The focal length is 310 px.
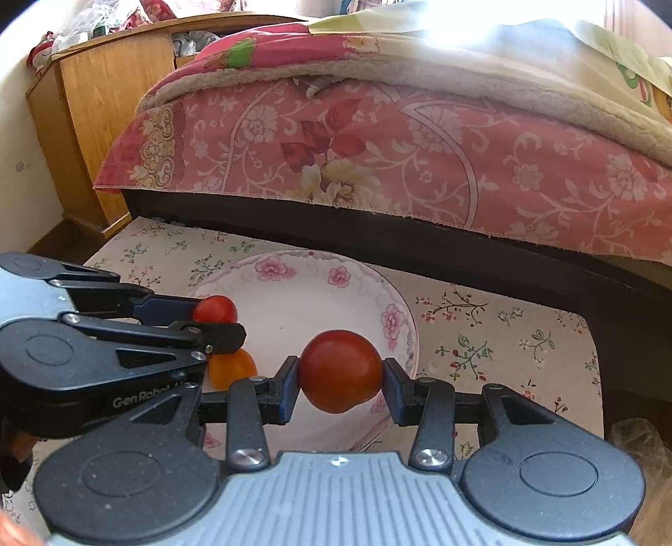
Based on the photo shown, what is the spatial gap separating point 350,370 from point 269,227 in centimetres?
23.2

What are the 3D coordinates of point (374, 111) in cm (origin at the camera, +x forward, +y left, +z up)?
(22.3, -2.9, 14.5)

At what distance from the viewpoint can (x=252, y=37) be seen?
234 millimetres

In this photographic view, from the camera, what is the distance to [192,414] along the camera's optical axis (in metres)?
0.07

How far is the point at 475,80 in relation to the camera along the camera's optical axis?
17.8 cm

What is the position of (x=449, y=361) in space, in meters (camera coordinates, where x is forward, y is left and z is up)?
(0.213, -0.081, -0.050)

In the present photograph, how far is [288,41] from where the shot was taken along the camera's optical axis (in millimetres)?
209

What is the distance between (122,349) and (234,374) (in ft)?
0.33

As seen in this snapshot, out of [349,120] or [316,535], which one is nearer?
[316,535]

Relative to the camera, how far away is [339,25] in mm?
208

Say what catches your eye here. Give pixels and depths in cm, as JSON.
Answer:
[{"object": "wooden cabinet", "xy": [101, 97], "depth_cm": 49.1}, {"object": "larger red tomato", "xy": [340, 370], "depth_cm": 12.5}]

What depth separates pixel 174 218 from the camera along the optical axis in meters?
0.38

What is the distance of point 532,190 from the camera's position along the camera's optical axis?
0.19m

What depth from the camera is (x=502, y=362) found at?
0.20 metres

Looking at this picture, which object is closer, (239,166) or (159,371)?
(159,371)

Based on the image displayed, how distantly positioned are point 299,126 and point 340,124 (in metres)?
0.04

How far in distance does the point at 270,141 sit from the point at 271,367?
203 millimetres

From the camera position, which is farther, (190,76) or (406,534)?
(190,76)
